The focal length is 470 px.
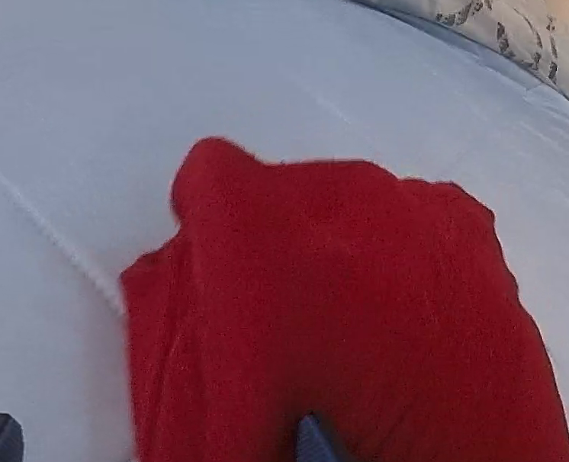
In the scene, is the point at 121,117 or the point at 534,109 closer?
the point at 121,117

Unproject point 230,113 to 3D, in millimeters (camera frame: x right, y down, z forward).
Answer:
(-33, -79, 306)

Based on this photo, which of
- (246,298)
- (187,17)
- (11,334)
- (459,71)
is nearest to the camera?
(246,298)

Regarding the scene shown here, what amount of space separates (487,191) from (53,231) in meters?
0.372

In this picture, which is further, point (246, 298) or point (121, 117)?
point (121, 117)

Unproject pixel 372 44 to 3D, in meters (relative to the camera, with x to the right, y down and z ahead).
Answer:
(0.110, -0.211, 0.503)

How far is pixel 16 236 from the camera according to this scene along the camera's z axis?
18.5 centimetres

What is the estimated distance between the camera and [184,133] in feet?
0.897

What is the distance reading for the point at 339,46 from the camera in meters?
0.455

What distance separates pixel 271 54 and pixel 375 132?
10.7 centimetres

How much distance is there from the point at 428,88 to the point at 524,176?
14.6cm

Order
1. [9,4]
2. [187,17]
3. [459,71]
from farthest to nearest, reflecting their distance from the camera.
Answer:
[459,71]
[187,17]
[9,4]

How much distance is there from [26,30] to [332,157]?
0.236 m

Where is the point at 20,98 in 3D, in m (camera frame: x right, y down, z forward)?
(-0.149, -0.083, 0.238)

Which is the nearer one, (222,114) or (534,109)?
(222,114)

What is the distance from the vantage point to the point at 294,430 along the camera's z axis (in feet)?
0.393

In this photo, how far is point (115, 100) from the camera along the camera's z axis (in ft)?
0.880

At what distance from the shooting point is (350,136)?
0.352 meters

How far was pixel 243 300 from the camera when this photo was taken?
135mm

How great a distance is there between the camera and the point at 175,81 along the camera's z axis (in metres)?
0.304

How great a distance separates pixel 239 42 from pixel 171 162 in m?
0.174

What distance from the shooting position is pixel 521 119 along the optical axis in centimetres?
61.5

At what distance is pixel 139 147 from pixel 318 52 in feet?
0.795
